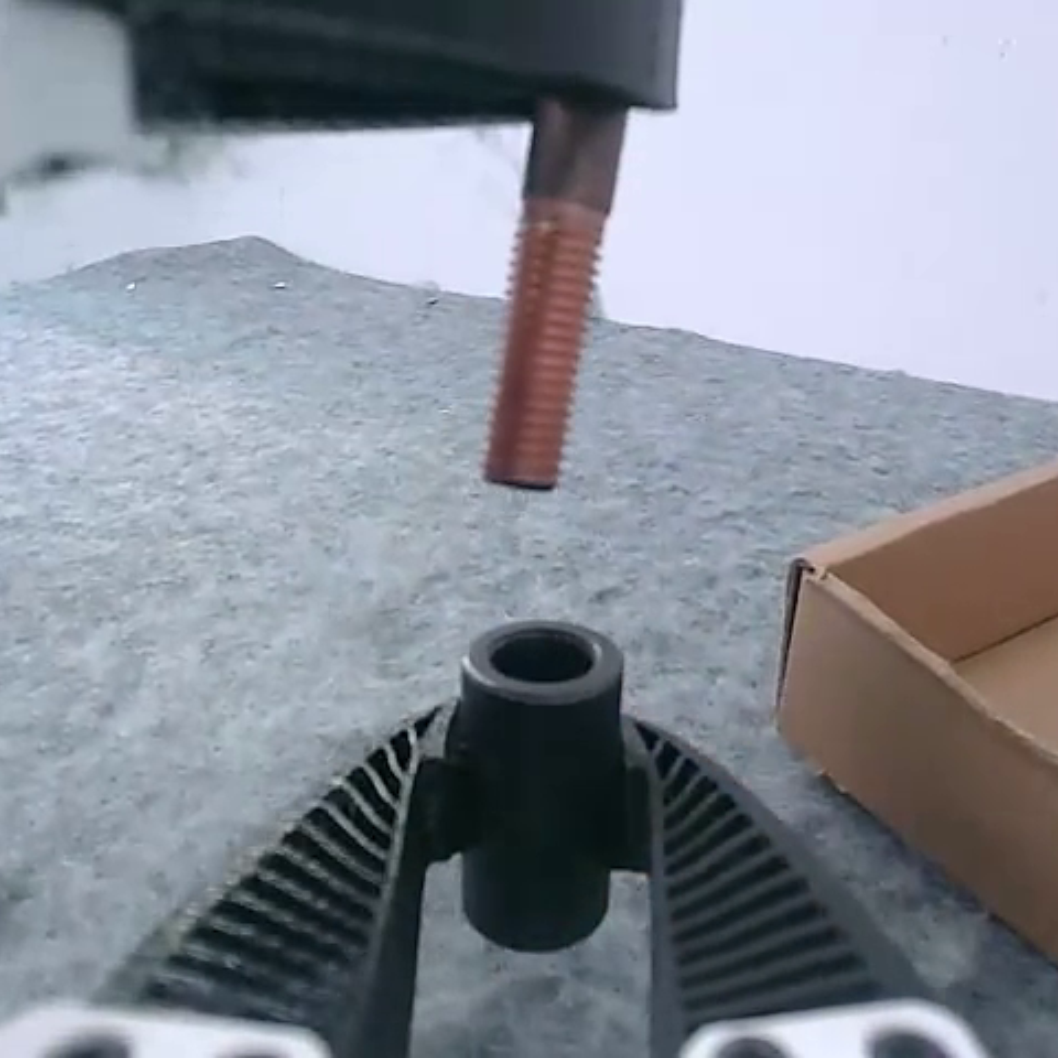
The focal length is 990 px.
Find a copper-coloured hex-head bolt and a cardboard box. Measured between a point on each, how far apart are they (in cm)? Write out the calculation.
Copper-coloured hex-head bolt: pixel (578, 142), depth ≈ 9.7 cm
Cardboard box: pixel (1019, 660), depth ≈ 22.6 cm
Offset across the image ≈ 11.8 cm
Depth offset = 22.6 − 9.7 = 12.9 cm
Total distance = √(offset across the image² + depth offset²) = √(11.8² + 12.9²) = 17.5 cm
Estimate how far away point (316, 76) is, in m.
0.097
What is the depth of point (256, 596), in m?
0.261
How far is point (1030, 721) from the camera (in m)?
0.206
